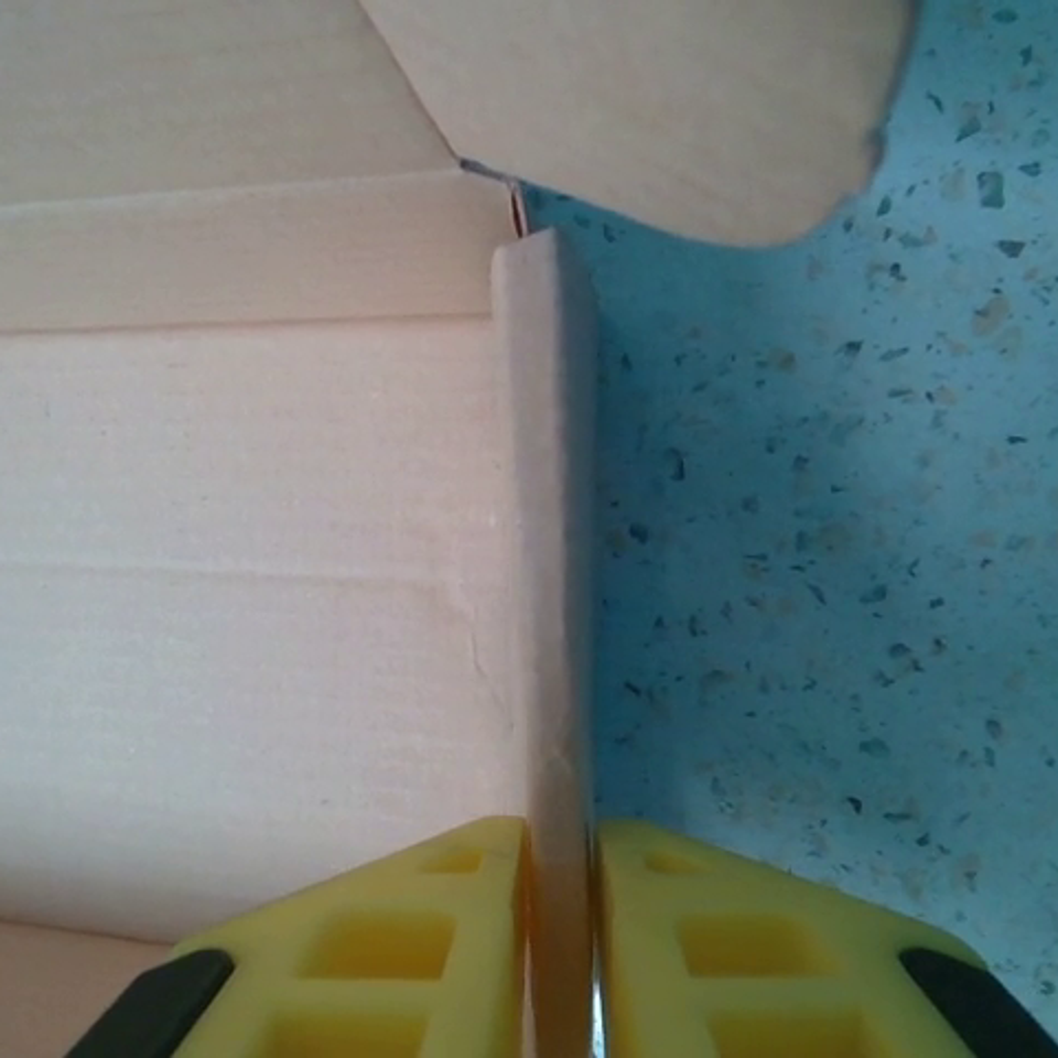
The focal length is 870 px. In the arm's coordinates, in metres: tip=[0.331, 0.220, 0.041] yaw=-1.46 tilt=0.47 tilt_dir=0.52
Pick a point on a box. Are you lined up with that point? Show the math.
Box: pixel (219, 373)
Where the gripper would land: (560, 858)
Error right in the image ≈ -0.057 m
Error up in the image ≈ 0.059 m
Image right, in the arm's axes = (cos(yaw), sin(yaw)) = (cos(-1.46), sin(-1.46)) = (0.111, -0.994)
Image up, in the arm's axes = (-sin(yaw), cos(yaw)) = (0.994, 0.111)
Move = error right * image right + error up * image up = -0.057 * (0.111, -0.994) + 0.059 * (0.994, 0.111) = (0.052, 0.063) m
New position = tip + move = (0.331, 0.220) + (0.052, 0.063) = (0.383, 0.283) m
Distance to move = sqrt(0.052^2 + 0.063^2) = 0.082 m
Lined up (within 0.02 m)? 0.082 >= 0.02, so no
